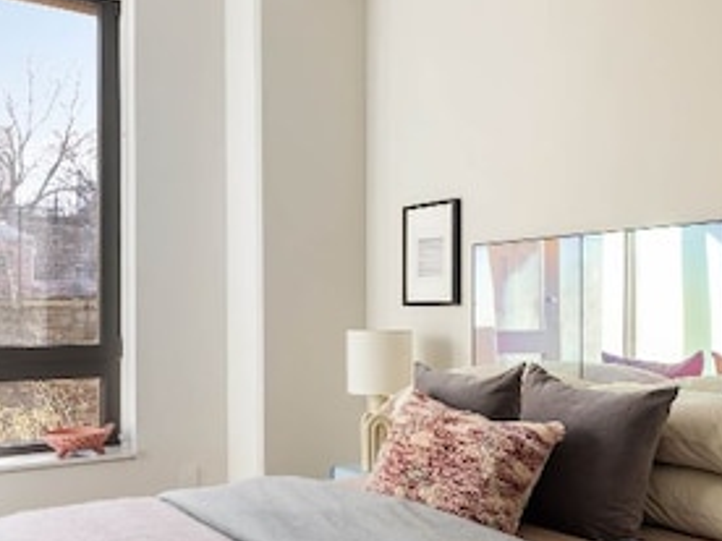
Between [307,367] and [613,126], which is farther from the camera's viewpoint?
[307,367]

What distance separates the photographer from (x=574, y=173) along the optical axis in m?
3.10

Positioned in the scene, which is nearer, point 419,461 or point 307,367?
point 419,461

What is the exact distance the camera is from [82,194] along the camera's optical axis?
391 cm

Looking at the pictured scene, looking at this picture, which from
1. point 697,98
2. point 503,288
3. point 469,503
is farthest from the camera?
point 503,288

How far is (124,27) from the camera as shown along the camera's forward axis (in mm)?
3999

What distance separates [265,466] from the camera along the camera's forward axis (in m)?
3.71

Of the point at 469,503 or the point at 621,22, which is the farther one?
the point at 621,22

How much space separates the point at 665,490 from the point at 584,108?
1.43m

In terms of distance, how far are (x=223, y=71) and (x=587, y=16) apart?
1783 millimetres

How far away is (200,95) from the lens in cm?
406

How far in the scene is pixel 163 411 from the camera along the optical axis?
3850mm

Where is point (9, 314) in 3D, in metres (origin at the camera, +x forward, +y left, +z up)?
(3.66, 1.52, -0.20)

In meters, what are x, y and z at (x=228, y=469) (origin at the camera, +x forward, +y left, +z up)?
(3.99, 0.63, -0.96)

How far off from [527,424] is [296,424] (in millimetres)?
1734

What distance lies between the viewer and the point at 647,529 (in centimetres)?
229

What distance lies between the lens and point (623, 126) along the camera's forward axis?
294 cm

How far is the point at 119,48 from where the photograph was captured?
13.3 ft

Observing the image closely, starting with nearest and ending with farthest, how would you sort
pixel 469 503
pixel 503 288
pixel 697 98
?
1. pixel 469 503
2. pixel 697 98
3. pixel 503 288

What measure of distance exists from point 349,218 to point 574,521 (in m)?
2.17

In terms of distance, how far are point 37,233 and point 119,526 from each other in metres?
2.04

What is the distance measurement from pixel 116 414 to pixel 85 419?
0.14 meters

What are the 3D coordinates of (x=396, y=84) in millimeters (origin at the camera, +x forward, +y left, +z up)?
(3964, -159, 830)
